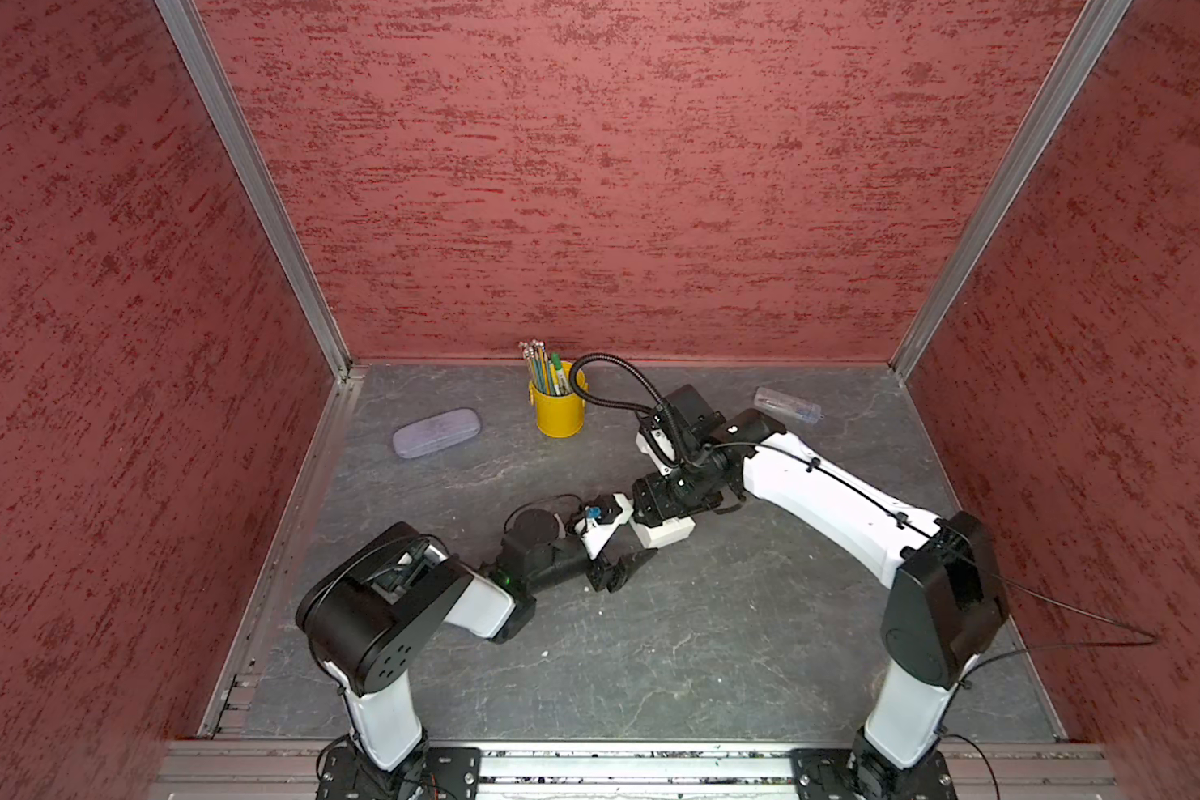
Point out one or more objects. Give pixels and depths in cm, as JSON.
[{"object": "purple glasses case", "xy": [421, 436], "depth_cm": 107.4}]
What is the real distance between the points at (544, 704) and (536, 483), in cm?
36.8
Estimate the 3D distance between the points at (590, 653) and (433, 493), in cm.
39.0
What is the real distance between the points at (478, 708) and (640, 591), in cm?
28.9
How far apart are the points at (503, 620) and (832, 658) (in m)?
0.507
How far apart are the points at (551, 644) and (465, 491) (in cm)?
31.4
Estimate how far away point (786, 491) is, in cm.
58.2
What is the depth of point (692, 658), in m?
0.859
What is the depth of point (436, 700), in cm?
82.5
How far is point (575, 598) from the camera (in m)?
0.915
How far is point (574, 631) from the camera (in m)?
0.884
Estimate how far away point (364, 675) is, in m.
0.467
